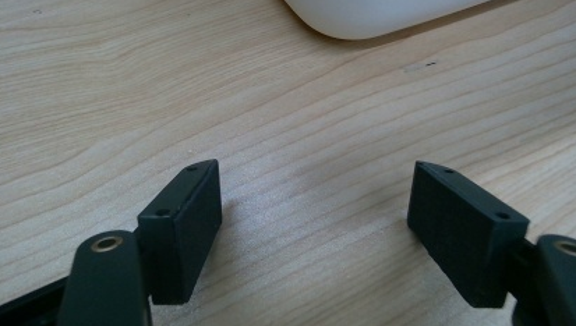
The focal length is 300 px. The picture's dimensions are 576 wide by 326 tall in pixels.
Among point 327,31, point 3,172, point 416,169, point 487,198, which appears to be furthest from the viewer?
point 327,31

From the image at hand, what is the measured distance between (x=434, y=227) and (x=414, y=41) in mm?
112

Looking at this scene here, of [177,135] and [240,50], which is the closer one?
[177,135]

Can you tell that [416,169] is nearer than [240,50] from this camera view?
Yes

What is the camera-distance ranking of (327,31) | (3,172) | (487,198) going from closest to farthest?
(487,198)
(3,172)
(327,31)

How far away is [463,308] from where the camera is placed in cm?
9.2

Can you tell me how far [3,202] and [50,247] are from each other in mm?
28

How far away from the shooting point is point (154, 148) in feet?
0.394

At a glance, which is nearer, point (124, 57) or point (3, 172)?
point (3, 172)

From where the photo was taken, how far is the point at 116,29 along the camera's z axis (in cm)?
15.5

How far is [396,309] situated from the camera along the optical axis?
92 mm

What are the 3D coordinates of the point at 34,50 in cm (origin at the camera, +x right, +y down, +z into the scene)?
(-12.4, -5.5, 14.6)

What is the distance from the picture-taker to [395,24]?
0.470 ft

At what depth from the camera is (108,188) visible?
4.38 inches

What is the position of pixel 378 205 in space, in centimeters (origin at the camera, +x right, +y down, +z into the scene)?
(3.3, 1.5, 10.9)

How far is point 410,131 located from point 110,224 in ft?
0.392

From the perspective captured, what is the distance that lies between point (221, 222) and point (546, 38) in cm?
18.3

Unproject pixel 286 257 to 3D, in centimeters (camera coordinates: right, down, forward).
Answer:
(0.0, 3.1, 10.0)

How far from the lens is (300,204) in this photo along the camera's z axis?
10.9 cm

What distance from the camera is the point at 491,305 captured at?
6.3cm

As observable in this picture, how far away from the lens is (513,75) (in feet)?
0.463

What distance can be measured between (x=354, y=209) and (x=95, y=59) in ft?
0.456
